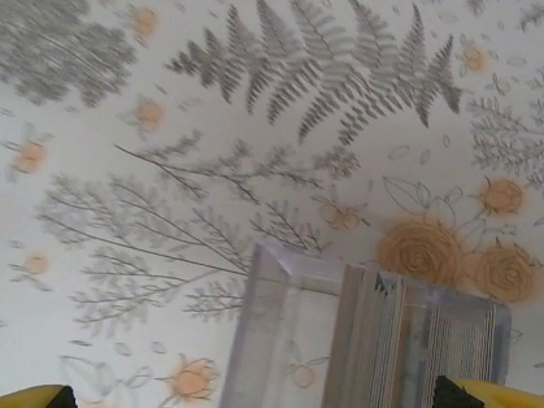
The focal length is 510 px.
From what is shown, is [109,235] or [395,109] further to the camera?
[395,109]

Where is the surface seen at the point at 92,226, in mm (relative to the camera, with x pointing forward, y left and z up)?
(238, 86, -11)

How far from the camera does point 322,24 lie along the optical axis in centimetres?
28.7

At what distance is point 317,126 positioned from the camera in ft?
0.87

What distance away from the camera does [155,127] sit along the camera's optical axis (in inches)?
10.15

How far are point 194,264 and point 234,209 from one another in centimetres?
3.3

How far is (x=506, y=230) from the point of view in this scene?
9.99 inches

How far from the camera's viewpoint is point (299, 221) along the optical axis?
0.25 m

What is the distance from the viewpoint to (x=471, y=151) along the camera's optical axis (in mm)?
267

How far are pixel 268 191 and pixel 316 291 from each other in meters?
0.05

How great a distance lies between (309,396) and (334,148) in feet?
0.40

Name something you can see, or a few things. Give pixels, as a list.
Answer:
- clear rectangular plastic case (275, 389)

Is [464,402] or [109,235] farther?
[109,235]

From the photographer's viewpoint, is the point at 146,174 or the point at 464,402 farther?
the point at 146,174

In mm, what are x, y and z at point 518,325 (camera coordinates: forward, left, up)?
(238, -115, -56)

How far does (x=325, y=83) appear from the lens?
27.4 cm

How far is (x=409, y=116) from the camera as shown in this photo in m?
0.27

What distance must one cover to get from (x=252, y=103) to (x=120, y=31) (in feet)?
0.28
